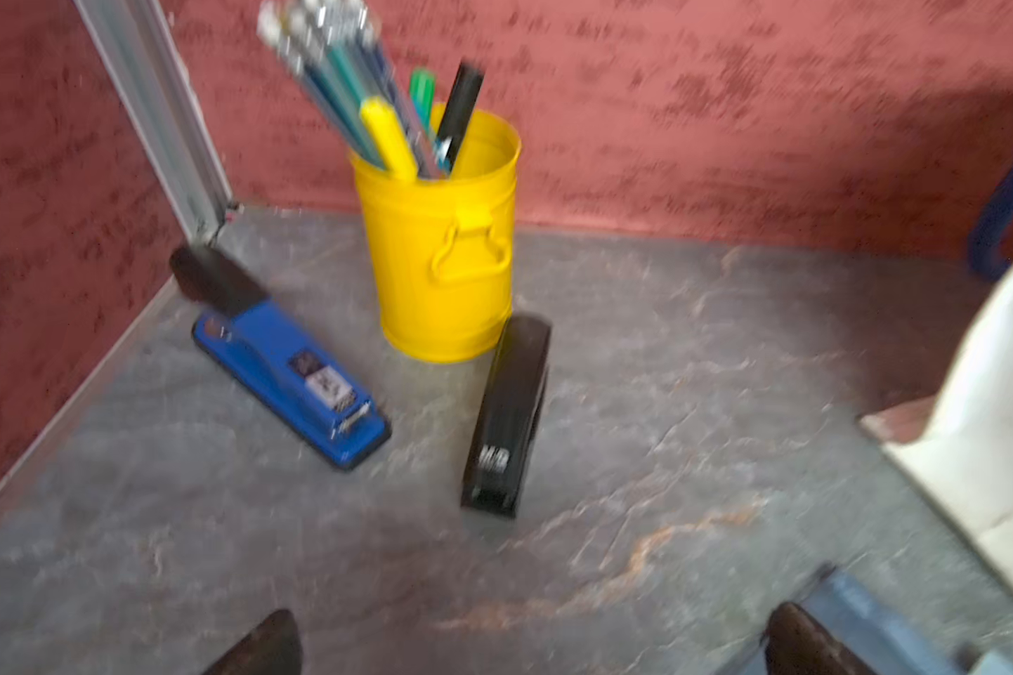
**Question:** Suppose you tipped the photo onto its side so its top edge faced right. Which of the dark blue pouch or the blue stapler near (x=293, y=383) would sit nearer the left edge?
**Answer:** the dark blue pouch

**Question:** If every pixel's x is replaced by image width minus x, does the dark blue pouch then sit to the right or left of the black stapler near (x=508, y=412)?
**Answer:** left

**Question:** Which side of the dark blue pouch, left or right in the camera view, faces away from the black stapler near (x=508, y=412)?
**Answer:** right

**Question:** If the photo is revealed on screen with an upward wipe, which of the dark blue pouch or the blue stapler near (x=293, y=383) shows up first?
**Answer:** the dark blue pouch

